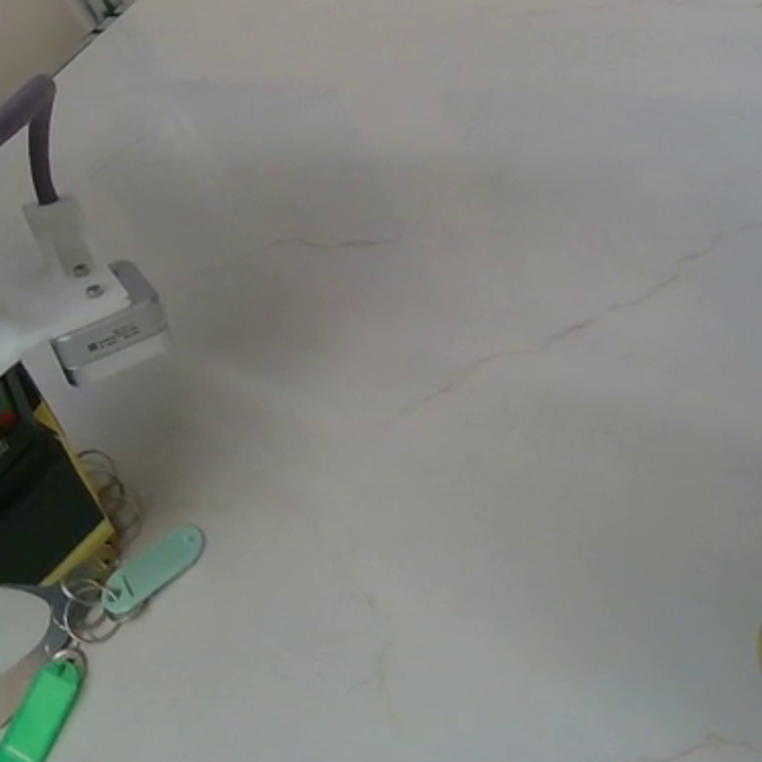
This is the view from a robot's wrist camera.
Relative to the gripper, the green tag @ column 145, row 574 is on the left.
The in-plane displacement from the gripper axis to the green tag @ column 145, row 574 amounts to 9 centimetres to the left and 18 centimetres down.
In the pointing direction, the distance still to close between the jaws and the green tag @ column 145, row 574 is 19 centimetres.
